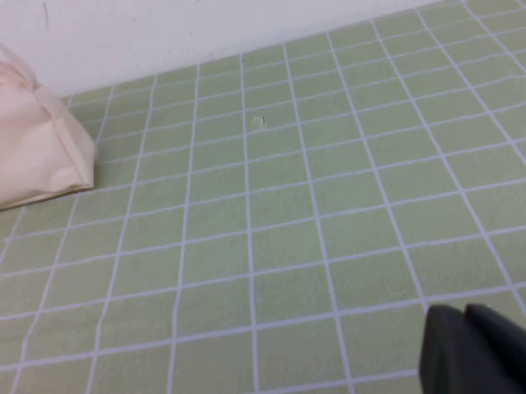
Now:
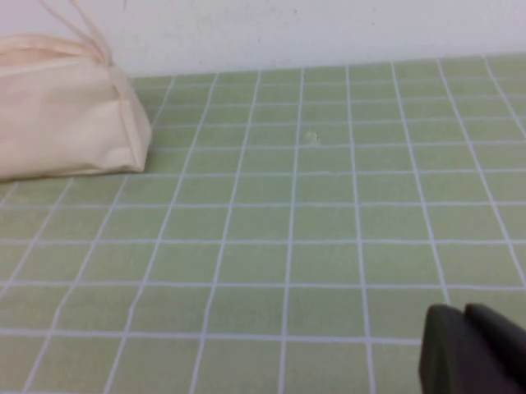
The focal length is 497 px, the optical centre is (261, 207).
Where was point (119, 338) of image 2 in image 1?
[90, 358]
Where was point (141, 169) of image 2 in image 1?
[91, 185]
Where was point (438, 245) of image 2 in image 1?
[393, 207]
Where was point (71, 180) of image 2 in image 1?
[23, 209]
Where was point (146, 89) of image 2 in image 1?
[87, 103]
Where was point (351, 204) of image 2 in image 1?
[305, 182]
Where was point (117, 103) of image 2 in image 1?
[50, 124]
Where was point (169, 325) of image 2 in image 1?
[139, 337]
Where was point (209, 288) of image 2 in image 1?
[174, 292]
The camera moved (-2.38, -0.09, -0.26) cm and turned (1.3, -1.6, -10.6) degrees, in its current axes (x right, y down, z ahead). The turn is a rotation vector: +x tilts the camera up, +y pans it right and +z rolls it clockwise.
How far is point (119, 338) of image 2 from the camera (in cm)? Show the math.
In image 1: (90, 358)
Lens distortion: small
Corrected for the turn = (90, 358) rotated by (-1.3, 1.6, 10.6) degrees = (79, 336)
Disparity in x = 79 - 119 = -40 px
Pixels from centre = 79 - 261 = -182 px
Depth = (focal length · move right - pixels from centre · move ahead) / disparity = (497 · (-2.38) - (-182) · (-0.26)) / (-40) = (-1182.86 - 47.32) / (-40) = -1230.18 / (-40) = 30.8 cm
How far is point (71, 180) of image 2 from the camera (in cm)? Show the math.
In image 1: (23, 209)
Lens distortion: small
Corrected for the turn = (23, 209) rotated by (-1.3, 1.6, 10.6) degrees = (43, 178)
Disparity in x = 43 - 71 = -28 px
Pixels from centre = 43 - 261 = -218 px
Depth = (focal length · move right - pixels from centre · move ahead) / disparity = (497 · (-2.38) - (-218) · (-0.26)) / (-28) = (-1182.86 - 56.68) / (-28) = -1239.54 / (-28) = 44.3 cm
